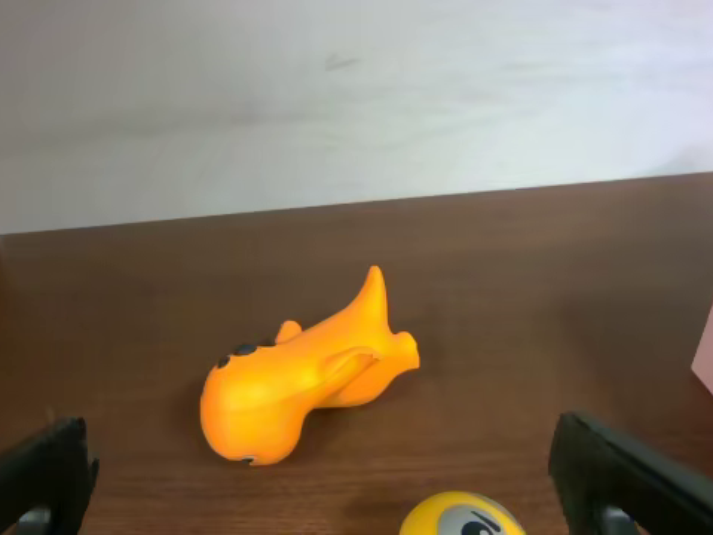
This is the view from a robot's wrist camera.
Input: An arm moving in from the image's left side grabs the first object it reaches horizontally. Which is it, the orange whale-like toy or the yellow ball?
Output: The orange whale-like toy
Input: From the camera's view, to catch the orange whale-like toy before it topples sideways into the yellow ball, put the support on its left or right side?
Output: Right
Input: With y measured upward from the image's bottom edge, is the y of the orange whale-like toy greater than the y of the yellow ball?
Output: Yes
